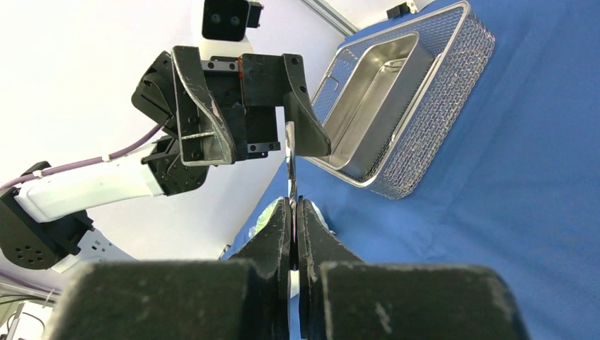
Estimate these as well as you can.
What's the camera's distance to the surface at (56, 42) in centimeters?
68.8 cm.

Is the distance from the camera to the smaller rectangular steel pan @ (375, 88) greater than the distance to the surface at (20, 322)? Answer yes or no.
No.

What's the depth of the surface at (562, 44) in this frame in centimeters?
29.8 cm.

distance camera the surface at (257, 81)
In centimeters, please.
29.2 cm.

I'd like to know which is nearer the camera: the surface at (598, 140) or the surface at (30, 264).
The surface at (598, 140).

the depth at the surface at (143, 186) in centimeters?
37.7 cm.

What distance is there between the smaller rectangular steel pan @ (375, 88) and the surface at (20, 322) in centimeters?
98.8 cm.

